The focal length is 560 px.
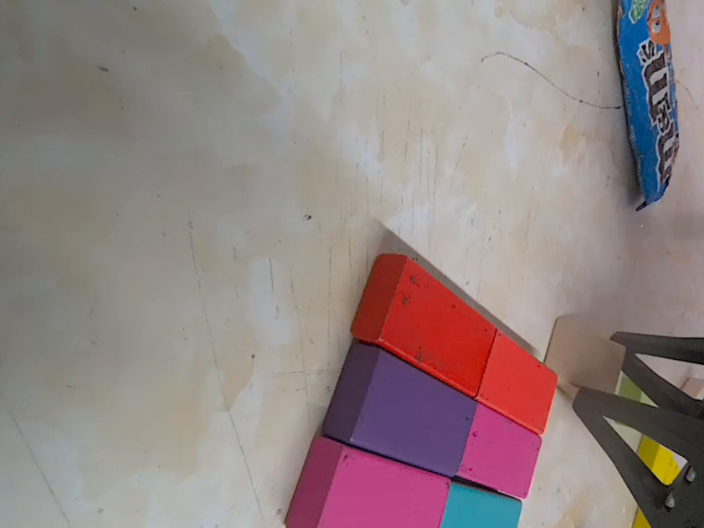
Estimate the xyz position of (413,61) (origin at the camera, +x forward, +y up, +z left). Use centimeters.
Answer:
(20.7, 6.6, -2.4)

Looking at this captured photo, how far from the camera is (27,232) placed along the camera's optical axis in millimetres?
132

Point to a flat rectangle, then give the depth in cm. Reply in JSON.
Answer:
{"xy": [423, 415], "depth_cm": 19.4}

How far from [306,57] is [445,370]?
0.11 meters

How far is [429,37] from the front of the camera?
211 millimetres

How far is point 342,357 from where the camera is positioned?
18.8 cm

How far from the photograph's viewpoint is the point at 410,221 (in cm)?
20.7

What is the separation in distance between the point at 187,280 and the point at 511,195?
152mm

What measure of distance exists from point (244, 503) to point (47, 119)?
104 mm

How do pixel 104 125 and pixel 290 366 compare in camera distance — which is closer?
pixel 104 125

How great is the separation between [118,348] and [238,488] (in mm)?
51

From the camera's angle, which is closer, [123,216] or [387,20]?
[123,216]

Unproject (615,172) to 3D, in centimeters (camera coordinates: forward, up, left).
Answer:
(32.2, 5.1, -15.8)

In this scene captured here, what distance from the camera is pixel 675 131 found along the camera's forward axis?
0.34 meters

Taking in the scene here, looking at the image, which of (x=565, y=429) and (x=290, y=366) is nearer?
(x=290, y=366)

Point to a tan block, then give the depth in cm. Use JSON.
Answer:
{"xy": [585, 362], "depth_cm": 28.1}

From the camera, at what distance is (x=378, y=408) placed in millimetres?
179

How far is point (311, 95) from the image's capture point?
0.18 metres

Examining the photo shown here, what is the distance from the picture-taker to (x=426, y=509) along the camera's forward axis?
0.20 metres
